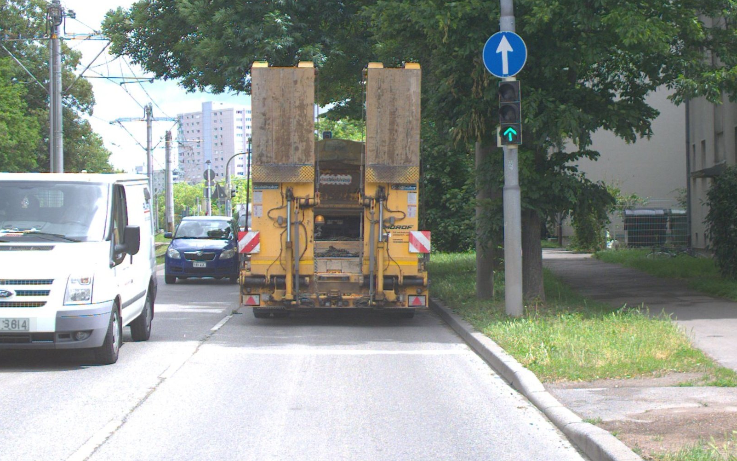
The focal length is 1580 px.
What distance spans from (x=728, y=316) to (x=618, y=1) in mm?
4665

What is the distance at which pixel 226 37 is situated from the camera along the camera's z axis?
27624 mm

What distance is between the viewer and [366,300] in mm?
20643

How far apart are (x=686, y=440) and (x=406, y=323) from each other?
1148cm

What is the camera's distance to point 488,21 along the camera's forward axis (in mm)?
21716

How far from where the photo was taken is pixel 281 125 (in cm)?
2033

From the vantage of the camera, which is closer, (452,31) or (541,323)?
(541,323)

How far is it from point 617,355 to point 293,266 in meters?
6.12

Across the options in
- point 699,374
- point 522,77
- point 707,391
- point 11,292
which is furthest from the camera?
point 522,77

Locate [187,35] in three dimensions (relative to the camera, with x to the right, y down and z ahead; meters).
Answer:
(-3.54, -3.78, 30.78)

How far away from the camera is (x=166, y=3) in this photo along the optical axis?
96.1 feet

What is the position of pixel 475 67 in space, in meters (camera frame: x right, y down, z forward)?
(1.46, -2.20, 21.42)

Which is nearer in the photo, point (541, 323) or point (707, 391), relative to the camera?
point (707, 391)

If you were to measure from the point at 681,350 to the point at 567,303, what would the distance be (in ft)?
22.0

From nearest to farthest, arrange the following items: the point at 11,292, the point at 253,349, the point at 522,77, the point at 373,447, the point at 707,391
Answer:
the point at 373,447 < the point at 707,391 < the point at 11,292 < the point at 253,349 < the point at 522,77

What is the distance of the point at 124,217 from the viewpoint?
54.7 feet

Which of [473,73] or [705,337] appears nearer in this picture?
[705,337]

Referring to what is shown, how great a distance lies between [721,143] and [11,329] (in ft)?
107

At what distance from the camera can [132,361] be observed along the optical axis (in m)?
16.2

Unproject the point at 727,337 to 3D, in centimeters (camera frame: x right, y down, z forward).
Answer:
(419, 124, 1844)

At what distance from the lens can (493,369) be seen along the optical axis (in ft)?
51.3

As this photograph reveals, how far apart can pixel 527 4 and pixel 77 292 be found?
315 inches

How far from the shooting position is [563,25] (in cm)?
2069
